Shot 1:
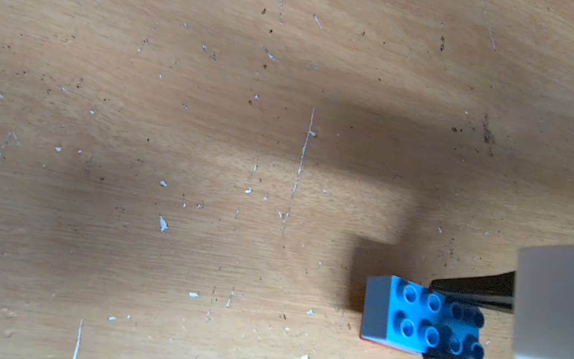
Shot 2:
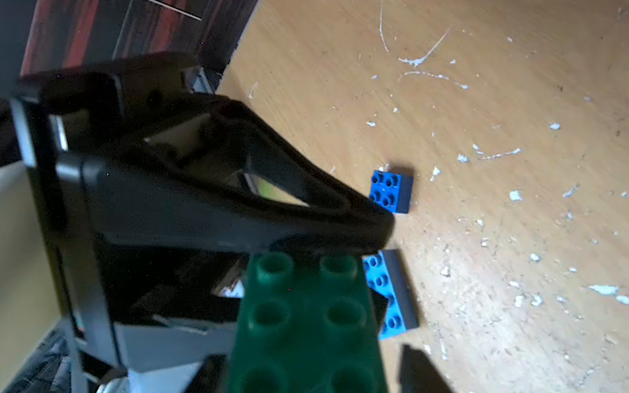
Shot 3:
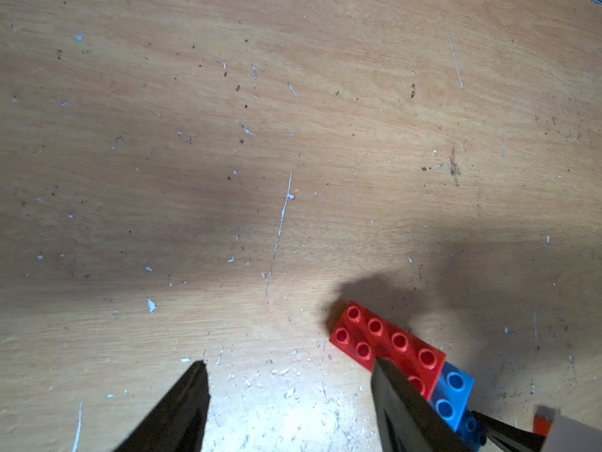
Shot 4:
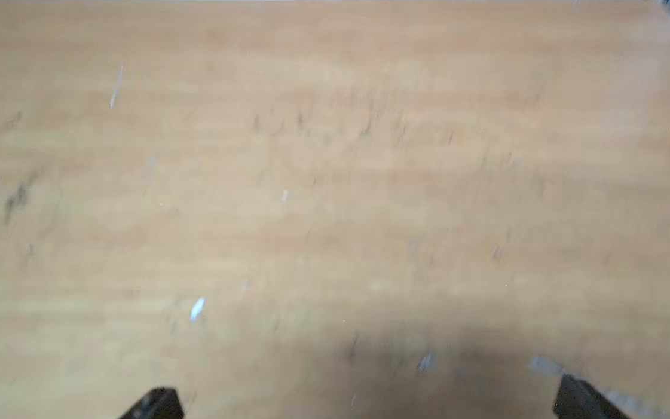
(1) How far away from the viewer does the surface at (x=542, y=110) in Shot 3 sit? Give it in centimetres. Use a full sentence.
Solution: The z-distance from the camera to the surface at (x=542, y=110) in Shot 3 is 31.2cm.
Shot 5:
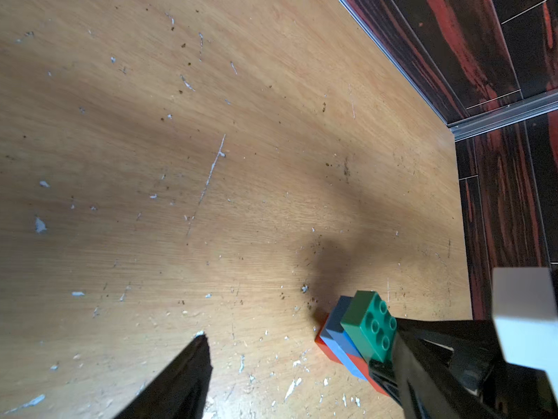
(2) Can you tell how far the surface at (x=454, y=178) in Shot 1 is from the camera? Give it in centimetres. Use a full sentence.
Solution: From the lens, the surface at (x=454, y=178) in Shot 1 is about 31.1cm away.
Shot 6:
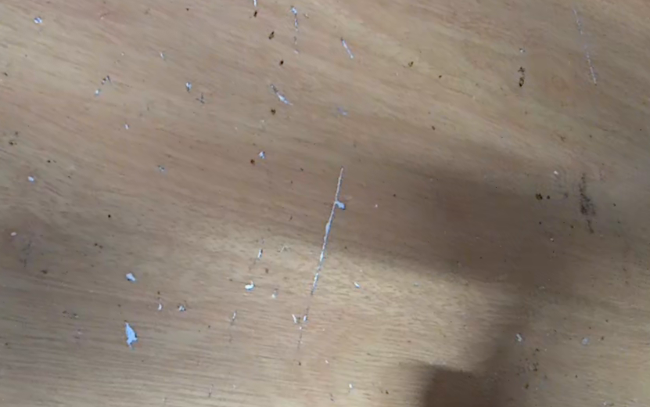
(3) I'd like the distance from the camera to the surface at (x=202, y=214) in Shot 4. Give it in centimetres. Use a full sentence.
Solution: By my estimate, the surface at (x=202, y=214) in Shot 4 is 23.1cm from the camera.
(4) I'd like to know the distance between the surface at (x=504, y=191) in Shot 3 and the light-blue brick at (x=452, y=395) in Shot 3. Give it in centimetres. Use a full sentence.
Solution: As the crow flies, the surface at (x=504, y=191) in Shot 3 to the light-blue brick at (x=452, y=395) in Shot 3 is 21.1cm.
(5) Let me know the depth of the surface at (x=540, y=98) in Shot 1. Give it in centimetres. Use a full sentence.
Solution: Looking through the camera, the surface at (x=540, y=98) in Shot 1 is about 39.3cm away.
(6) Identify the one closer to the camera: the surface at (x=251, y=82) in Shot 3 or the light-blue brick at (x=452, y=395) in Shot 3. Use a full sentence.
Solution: Between the surface at (x=251, y=82) in Shot 3 and the light-blue brick at (x=452, y=395) in Shot 3, the one closer to the camera is the light-blue brick at (x=452, y=395) in Shot 3.
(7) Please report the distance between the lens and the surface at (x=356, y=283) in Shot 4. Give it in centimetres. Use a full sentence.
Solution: By my estimate, the surface at (x=356, y=283) in Shot 4 is 19.9cm from the camera.
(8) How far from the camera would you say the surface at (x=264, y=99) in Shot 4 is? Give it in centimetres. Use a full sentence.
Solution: The surface at (x=264, y=99) in Shot 4 appears at a camera distance of 28.9cm.
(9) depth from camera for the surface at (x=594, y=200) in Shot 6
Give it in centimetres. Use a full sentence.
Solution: The camera is separated from the surface at (x=594, y=200) in Shot 6 by 35.5cm.
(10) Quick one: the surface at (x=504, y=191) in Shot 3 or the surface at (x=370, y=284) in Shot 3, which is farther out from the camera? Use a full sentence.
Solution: Ranking the surface at (x=370, y=284) in Shot 3 and the surface at (x=504, y=191) in Shot 3 by depth, the farther comes out as the surface at (x=504, y=191) in Shot 3.
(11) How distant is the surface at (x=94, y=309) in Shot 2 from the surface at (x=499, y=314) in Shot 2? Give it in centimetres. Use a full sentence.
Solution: The distance of the surface at (x=499, y=314) in Shot 2 from the surface at (x=94, y=309) in Shot 2 is about 26.7cm.
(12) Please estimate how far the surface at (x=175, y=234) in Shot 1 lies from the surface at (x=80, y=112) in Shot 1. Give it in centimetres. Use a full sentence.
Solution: A straight line from the surface at (x=175, y=234) in Shot 1 to the surface at (x=80, y=112) in Shot 1 would be 7.9cm long.
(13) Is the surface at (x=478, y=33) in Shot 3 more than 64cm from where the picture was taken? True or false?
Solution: false
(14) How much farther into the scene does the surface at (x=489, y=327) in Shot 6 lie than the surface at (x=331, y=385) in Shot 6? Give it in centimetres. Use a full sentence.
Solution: Seen from the camera, the surface at (x=489, y=327) in Shot 6 lies further off than the surface at (x=331, y=385) in Shot 6 by about 5.6cm.
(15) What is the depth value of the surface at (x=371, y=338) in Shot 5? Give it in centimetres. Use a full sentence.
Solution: The estimated depth of the surface at (x=371, y=338) in Shot 5 from the camera is 15.9cm.
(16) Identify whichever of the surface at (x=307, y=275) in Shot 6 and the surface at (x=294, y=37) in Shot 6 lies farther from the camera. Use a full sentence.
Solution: Of the pair the surface at (x=307, y=275) in Shot 6 and the surface at (x=294, y=37) in Shot 6, the one farther out is the surface at (x=294, y=37) in Shot 6.
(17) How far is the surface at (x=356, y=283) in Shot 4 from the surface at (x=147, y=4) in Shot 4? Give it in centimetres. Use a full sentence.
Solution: The estimated distance from the surface at (x=147, y=4) in Shot 4 to the surface at (x=356, y=283) in Shot 4 is 35.2cm.
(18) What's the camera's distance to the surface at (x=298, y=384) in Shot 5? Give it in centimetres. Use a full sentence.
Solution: By my estimate, the surface at (x=298, y=384) in Shot 5 is 21.5cm from the camera.
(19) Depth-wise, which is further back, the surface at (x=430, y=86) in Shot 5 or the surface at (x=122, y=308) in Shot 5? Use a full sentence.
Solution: Looking at the surface at (x=430, y=86) in Shot 5 and the surface at (x=122, y=308) in Shot 5, the one further back is the surface at (x=430, y=86) in Shot 5.
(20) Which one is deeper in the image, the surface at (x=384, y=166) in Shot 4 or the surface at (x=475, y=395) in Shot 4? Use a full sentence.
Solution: Of the surface at (x=475, y=395) in Shot 4 and the surface at (x=384, y=166) in Shot 4, the more distant from the viewpoint is the surface at (x=384, y=166) in Shot 4.
